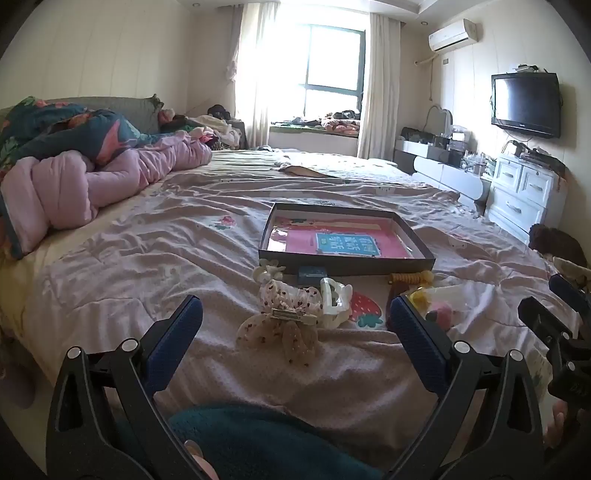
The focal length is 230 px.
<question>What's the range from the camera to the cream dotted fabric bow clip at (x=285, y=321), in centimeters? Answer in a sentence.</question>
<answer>The distance from the camera to the cream dotted fabric bow clip at (x=285, y=321) is 22.4 centimeters.</answer>
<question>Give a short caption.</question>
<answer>Grippers over hair accessories on a bed</answer>
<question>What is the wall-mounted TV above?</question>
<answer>A white chest of drawers</answer>
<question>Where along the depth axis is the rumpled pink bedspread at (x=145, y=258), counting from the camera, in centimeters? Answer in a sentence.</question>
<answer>From the lens, the rumpled pink bedspread at (x=145, y=258) is about 33.0 centimeters away.</answer>
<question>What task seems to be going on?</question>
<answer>Someone seems to be sorting small hair accessories with a box using two grippers.</answer>
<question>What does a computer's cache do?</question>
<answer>Keeps often-used data quickly accessible</answer>
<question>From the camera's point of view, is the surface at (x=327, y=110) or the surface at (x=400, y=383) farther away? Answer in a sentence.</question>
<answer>Ranking the surface at (x=400, y=383) and the surface at (x=327, y=110) by depth, the farther comes out as the surface at (x=327, y=110).</answer>
